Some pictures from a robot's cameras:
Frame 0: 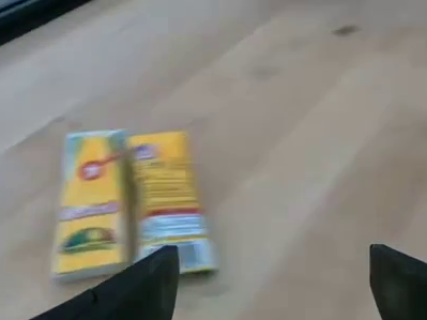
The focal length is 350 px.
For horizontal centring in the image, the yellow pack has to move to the right.
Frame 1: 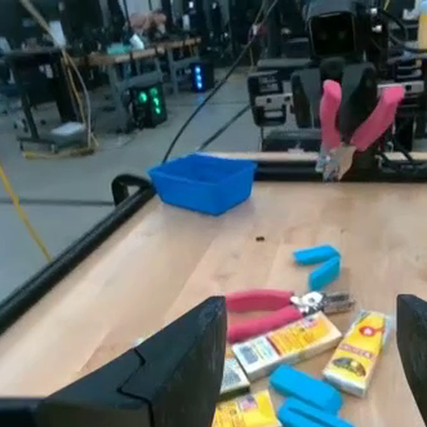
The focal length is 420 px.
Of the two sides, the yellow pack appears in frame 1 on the right.
